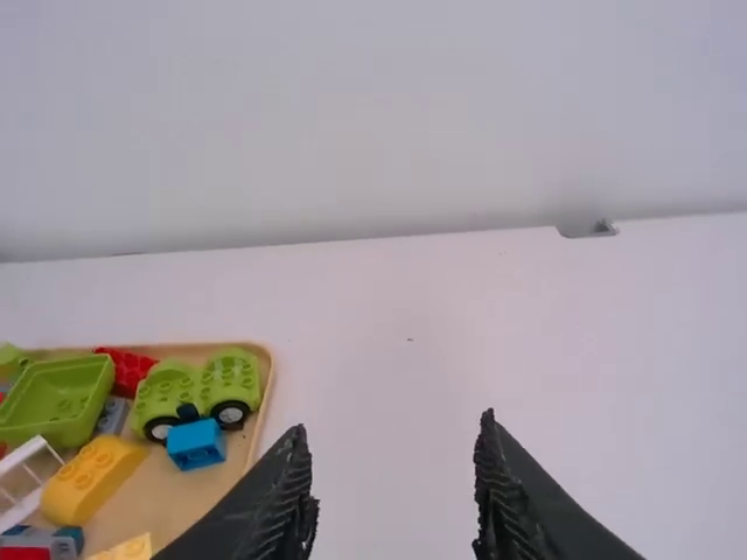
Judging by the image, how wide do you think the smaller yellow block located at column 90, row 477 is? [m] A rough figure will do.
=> ~0.04 m.
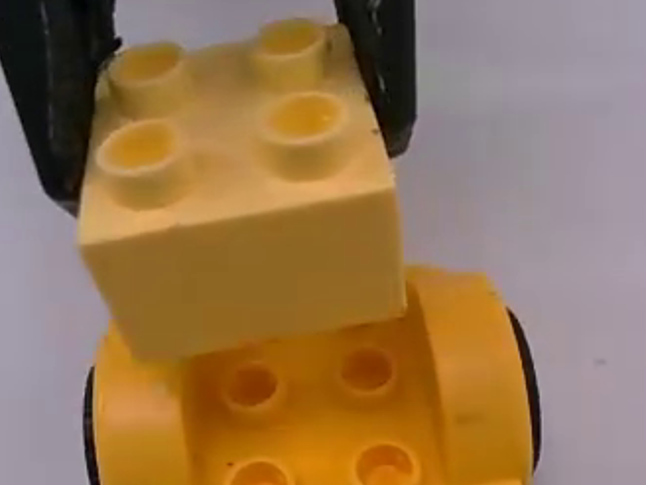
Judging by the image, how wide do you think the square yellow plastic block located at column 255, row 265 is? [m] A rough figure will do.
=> ~0.03 m.
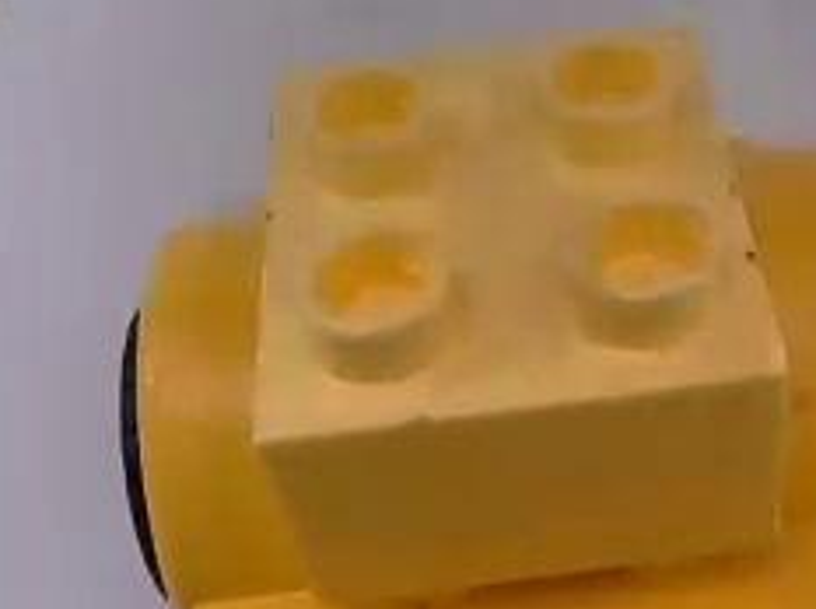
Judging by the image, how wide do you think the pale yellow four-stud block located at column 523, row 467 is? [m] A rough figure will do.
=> ~0.03 m.
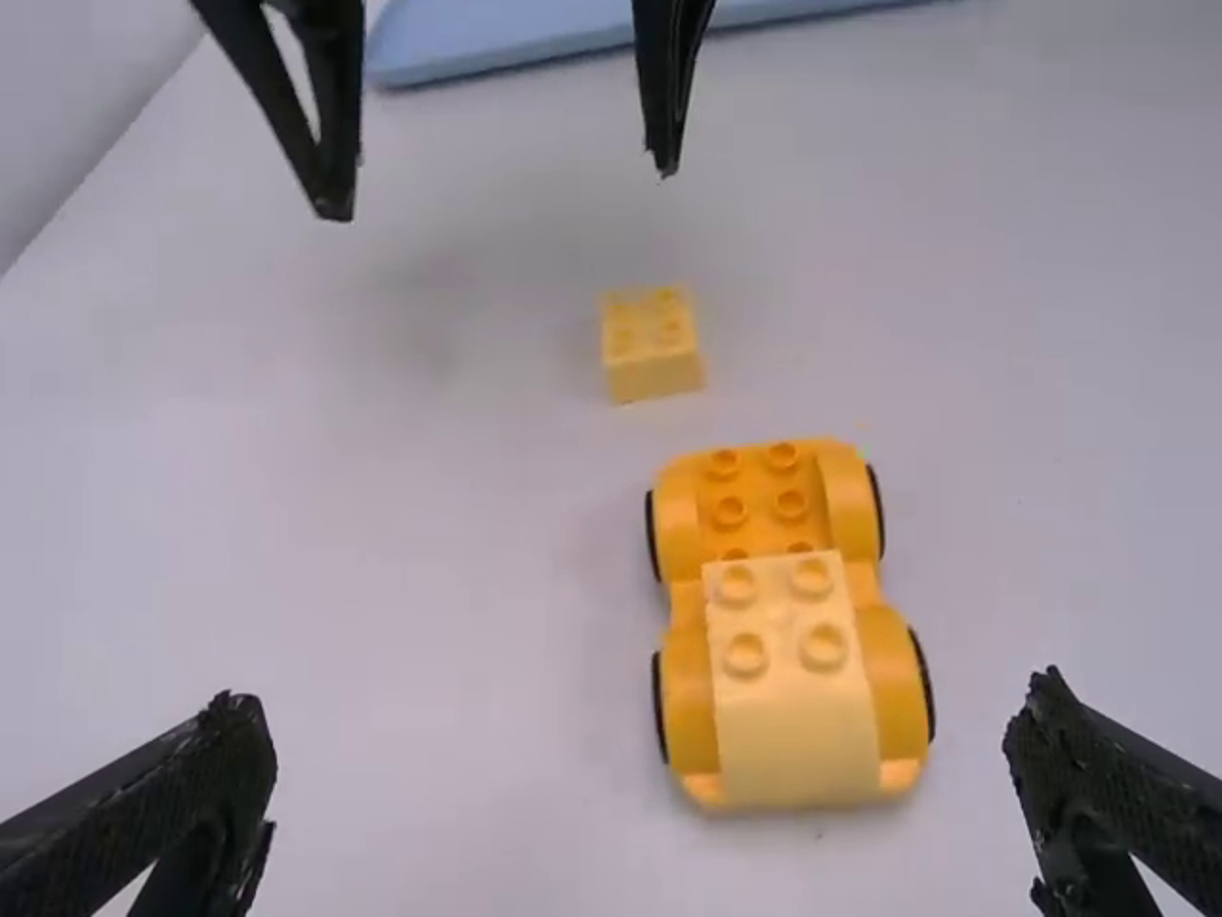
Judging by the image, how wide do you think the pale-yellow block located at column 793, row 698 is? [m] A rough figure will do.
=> ~0.03 m.
